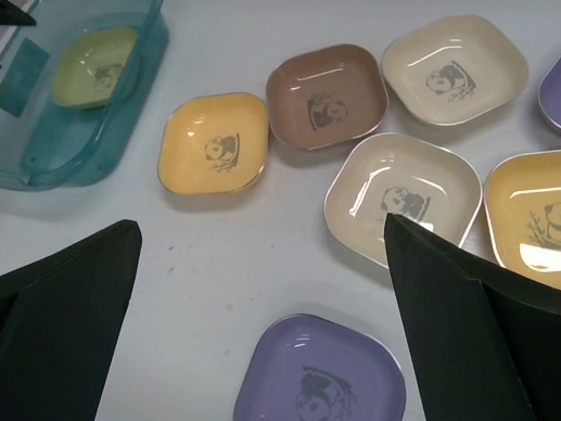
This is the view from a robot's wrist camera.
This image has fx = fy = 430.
**Would the gripper need to open less wide for the teal bin at (29,136) than for the cream plate at (456,68)?**
No

**Starting from the middle of the photo, should the arm slide right or left to avoid the teal bin at (29,136)?**
Right

**With sorted(objs, key=lambda o: -o.x), would the cream plate at (456,68) appear before or after a detection at the image's centre column?**
Before

**Suppose the teal bin at (29,136) gets bumped leftward in the photo. Does that move it toward the centre?**
No

**Would the teal bin at (29,136) slide through a gap that the yellow plate at (215,136) only barely fits through?**
No

